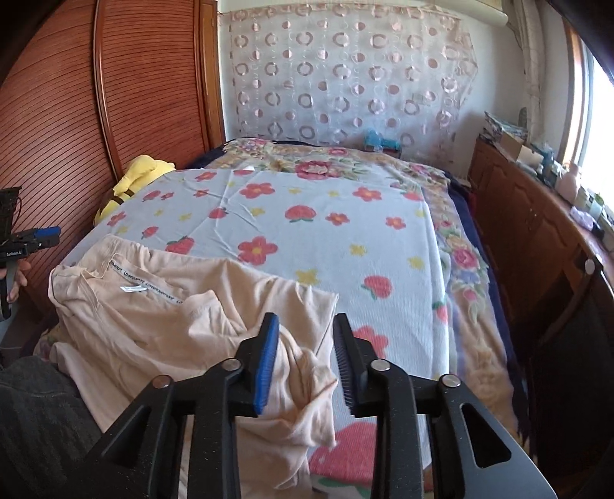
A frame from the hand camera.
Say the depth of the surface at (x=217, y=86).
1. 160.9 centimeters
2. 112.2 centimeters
1. 160.9 centimeters
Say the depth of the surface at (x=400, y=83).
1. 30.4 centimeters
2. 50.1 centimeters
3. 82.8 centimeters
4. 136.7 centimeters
4. 136.7 centimeters
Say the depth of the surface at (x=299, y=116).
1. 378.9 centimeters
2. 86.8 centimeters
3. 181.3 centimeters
3. 181.3 centimeters
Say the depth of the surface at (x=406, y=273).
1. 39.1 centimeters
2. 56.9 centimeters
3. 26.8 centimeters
3. 26.8 centimeters
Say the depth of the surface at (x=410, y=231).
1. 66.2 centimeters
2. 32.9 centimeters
2. 32.9 centimeters
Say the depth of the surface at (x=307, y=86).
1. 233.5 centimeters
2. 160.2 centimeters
2. 160.2 centimeters
